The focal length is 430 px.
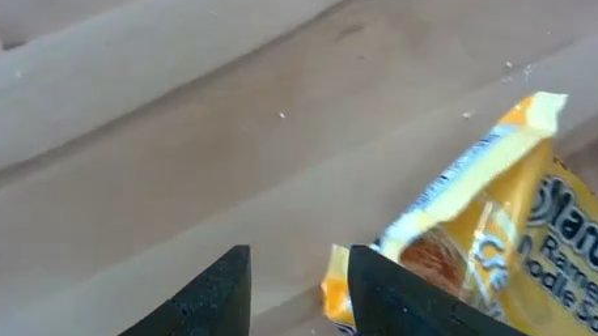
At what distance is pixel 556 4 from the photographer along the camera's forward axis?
0.203 meters

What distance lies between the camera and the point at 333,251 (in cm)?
17.2

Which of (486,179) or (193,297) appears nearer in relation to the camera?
(193,297)

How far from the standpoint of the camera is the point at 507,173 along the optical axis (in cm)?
15.5

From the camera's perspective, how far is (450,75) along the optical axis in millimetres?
190

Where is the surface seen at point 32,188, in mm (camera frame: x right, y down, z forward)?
(-100, 8, 149)

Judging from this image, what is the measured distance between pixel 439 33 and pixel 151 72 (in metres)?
0.121

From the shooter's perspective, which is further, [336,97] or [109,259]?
[336,97]

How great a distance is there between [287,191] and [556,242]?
0.339 feet

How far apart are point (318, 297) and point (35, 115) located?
0.131 m

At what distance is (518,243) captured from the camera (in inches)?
6.16

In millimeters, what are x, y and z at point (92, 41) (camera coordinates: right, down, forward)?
(-78, -48, 155)

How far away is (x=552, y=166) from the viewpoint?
6.51 inches

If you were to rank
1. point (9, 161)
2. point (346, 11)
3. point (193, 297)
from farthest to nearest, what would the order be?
1. point (346, 11)
2. point (9, 161)
3. point (193, 297)

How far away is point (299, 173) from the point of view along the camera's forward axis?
173mm

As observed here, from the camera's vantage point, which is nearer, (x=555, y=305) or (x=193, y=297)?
(x=193, y=297)

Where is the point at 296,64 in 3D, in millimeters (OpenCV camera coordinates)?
(-2, -41, 174)

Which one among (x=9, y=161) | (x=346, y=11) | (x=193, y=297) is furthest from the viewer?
(x=346, y=11)

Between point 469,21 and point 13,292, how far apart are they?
21.5 cm

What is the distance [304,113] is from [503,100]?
0.297 ft

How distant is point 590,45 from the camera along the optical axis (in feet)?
0.678

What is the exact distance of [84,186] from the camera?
15.3cm

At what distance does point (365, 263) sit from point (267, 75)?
0.100m
